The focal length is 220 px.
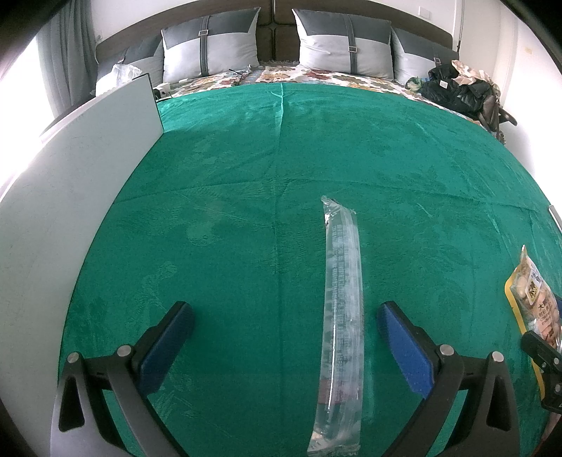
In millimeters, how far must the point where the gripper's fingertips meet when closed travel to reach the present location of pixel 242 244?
43

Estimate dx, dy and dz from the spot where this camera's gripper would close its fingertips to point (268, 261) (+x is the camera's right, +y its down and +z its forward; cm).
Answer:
(-0.9, -2.2, 0.2)

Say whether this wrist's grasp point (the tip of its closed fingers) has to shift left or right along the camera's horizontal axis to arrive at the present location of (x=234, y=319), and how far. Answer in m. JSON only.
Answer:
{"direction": "left", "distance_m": 0.027}

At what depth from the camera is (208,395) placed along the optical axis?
85mm

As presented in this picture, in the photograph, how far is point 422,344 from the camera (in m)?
0.066

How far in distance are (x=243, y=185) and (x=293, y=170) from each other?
4.6 centimetres

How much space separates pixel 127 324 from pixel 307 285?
11.8 cm

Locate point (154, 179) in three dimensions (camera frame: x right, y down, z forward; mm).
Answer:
(-133, -63, 188)

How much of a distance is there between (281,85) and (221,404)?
512mm

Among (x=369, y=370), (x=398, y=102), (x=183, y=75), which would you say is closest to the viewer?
(x=369, y=370)

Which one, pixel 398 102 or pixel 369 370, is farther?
pixel 398 102

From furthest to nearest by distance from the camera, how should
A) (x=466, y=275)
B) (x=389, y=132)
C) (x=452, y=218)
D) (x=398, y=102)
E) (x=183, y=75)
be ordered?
1. (x=183, y=75)
2. (x=398, y=102)
3. (x=389, y=132)
4. (x=452, y=218)
5. (x=466, y=275)

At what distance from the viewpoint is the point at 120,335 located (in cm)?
9.9

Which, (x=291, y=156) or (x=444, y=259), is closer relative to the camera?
(x=444, y=259)

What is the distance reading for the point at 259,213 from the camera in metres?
0.155

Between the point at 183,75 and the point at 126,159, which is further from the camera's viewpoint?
the point at 183,75

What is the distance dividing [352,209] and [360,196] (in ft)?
0.064

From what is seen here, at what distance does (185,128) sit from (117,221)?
0.178 metres

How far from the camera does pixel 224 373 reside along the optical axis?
9.3 centimetres

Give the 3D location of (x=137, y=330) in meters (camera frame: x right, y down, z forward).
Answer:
(-0.090, 0.055, 0.102)

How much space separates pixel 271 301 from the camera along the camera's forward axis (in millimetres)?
117

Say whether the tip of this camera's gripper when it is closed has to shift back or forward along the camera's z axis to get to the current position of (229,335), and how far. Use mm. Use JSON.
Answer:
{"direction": "back", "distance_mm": 25}

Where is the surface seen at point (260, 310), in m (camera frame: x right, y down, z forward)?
(-0.013, 0.038, 0.114)

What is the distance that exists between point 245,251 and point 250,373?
74mm

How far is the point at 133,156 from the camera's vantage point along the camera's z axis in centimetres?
19.6

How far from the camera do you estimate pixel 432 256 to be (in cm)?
13.2

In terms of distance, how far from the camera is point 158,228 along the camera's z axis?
0.149 m
